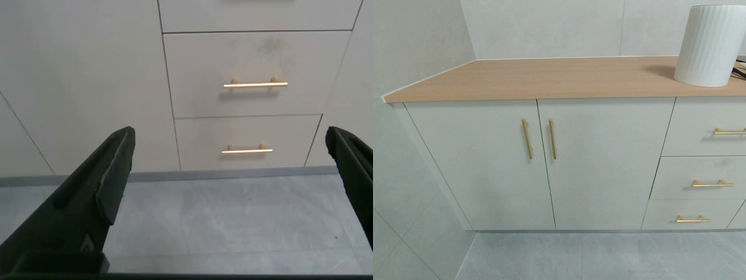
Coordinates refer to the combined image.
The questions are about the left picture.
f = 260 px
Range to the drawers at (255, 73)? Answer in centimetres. The depth is 63.5 centimetres.
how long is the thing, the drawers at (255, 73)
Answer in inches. close to 16.7 inches
